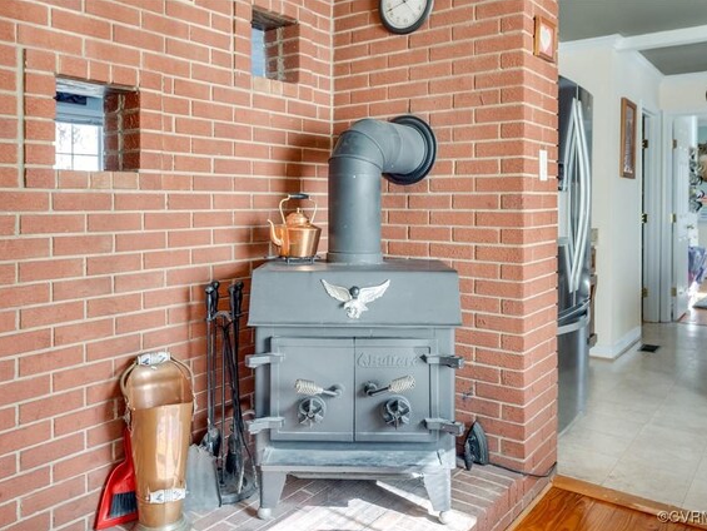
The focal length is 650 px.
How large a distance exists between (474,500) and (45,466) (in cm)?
133

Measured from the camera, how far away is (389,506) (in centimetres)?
210

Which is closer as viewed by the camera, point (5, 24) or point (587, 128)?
point (5, 24)

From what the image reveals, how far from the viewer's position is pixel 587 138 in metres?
3.43

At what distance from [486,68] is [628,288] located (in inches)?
143

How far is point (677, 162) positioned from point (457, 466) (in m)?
5.17

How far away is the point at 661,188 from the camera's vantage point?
6.25 m

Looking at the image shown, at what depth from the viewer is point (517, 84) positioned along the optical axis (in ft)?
7.64

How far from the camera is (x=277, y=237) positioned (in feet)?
7.39

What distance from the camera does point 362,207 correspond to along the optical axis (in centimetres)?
218

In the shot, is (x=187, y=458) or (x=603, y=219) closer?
(x=187, y=458)

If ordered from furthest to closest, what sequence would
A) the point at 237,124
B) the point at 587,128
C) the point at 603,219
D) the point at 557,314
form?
the point at 603,219
the point at 587,128
the point at 557,314
the point at 237,124

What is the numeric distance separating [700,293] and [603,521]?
23.3 feet

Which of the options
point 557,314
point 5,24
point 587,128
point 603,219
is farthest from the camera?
point 603,219

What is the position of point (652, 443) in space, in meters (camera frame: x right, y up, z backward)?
(1.42, -0.85, -3.15)

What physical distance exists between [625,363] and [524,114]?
3041mm

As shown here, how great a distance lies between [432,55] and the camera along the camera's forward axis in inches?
99.1

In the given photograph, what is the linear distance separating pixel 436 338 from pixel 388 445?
0.36 m

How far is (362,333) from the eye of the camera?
6.61 feet

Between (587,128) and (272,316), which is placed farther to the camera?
(587,128)

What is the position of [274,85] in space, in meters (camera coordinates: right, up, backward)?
(-0.30, 0.69, -2.50)

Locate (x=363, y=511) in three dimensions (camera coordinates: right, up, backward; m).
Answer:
(0.03, -0.78, -2.06)

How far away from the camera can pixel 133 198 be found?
2015 mm
